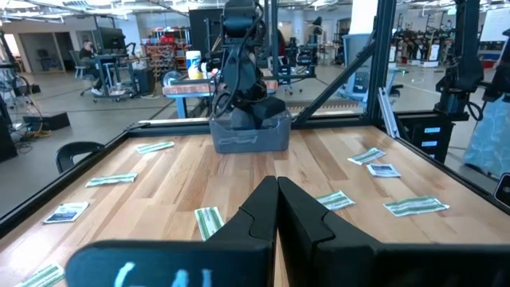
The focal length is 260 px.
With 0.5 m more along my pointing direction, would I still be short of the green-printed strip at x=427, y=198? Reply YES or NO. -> NO
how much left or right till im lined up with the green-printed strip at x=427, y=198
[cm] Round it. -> right 27 cm
